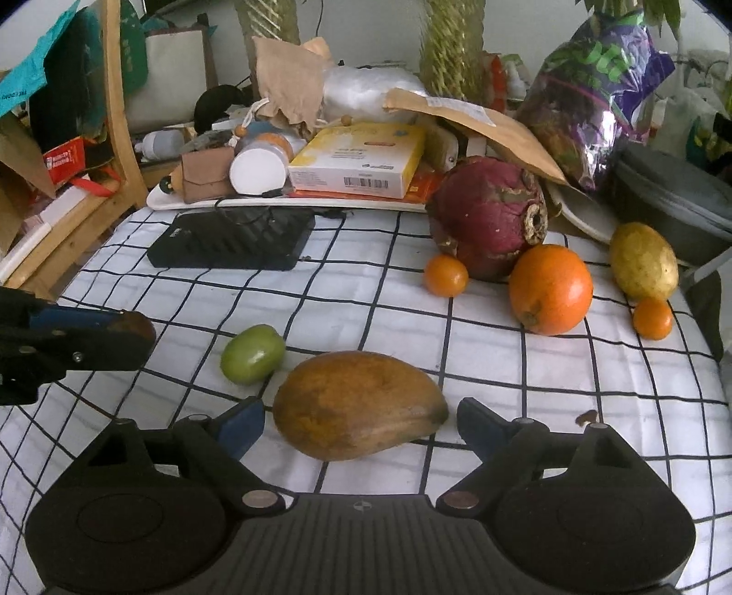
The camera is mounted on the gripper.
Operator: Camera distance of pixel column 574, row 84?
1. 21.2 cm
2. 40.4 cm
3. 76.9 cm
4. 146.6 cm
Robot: 1. 21.2 cm
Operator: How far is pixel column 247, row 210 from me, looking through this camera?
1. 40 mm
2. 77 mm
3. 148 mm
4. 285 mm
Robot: 4. 285 mm
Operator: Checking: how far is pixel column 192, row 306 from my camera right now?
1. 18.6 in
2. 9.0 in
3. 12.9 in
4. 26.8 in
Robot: 2. 9.0 in
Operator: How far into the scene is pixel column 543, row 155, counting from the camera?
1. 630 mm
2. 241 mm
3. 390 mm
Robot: 2. 241 mm
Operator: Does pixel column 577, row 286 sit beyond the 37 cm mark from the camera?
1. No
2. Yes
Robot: 1. No
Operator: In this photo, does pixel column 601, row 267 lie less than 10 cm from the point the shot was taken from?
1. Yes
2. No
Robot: 2. No
